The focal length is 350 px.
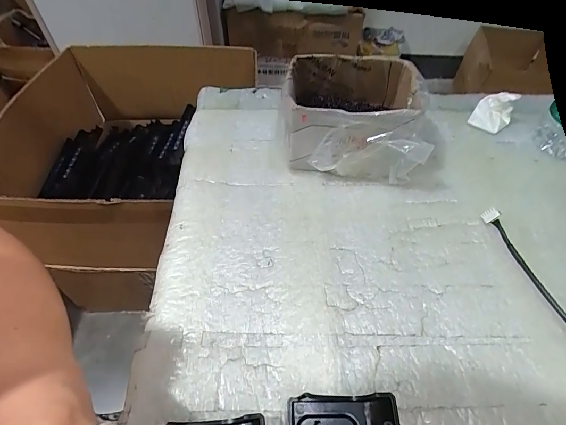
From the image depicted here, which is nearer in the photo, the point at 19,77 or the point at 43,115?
the point at 43,115

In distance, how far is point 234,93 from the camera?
0.442 meters

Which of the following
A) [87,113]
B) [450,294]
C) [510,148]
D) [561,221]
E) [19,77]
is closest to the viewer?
[450,294]

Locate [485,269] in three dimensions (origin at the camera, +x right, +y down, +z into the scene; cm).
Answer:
(17.5, 4.9, 30.2)

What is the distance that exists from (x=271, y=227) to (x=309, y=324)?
0.094 m

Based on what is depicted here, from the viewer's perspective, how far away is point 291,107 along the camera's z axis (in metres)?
0.307

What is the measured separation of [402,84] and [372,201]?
5.09 inches

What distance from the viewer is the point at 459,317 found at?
0.277 meters

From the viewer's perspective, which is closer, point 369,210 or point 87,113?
point 369,210

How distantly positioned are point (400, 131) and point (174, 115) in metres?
1.011

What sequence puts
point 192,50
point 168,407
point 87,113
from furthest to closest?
point 87,113 → point 192,50 → point 168,407

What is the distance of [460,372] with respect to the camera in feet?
0.832

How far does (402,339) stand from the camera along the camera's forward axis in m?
0.266

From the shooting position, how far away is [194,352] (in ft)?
0.842

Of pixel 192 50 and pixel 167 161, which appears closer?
pixel 192 50

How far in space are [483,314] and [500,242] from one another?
7.4 centimetres

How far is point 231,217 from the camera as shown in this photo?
1.065 feet

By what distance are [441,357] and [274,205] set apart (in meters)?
0.187

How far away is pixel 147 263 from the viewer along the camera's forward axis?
83.8 centimetres

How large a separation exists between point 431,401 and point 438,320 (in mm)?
60

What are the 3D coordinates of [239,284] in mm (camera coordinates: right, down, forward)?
(-35, 58, 289)

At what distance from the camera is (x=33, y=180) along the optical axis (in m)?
0.960

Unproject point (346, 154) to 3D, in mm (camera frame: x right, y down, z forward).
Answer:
(60, -55, 336)
